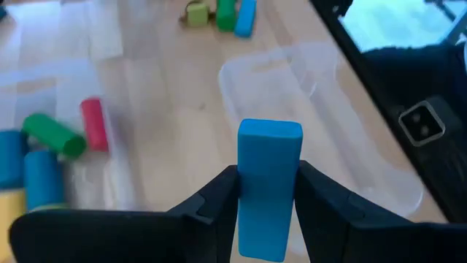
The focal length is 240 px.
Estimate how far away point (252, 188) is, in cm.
9.8
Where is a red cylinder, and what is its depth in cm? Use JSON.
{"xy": [91, 106], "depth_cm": 27.4}
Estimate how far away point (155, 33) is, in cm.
37.0
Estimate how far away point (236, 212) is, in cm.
9.8
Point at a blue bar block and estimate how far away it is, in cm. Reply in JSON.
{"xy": [13, 139], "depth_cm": 25.4}
